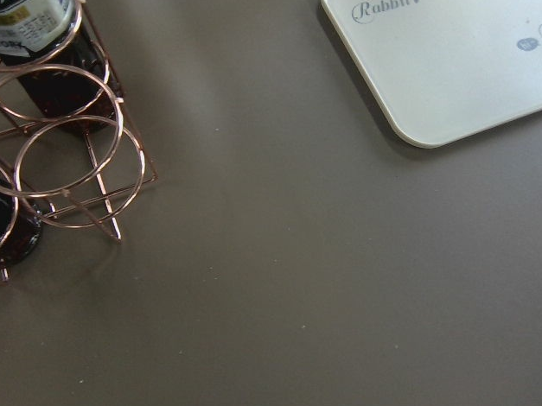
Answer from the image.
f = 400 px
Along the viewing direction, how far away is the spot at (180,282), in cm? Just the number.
32.1
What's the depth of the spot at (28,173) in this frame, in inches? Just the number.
13.4
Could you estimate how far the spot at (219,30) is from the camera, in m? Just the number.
0.412
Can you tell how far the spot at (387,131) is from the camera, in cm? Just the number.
38.8
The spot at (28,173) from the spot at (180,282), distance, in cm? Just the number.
16.1
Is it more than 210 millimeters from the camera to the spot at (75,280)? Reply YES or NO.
YES
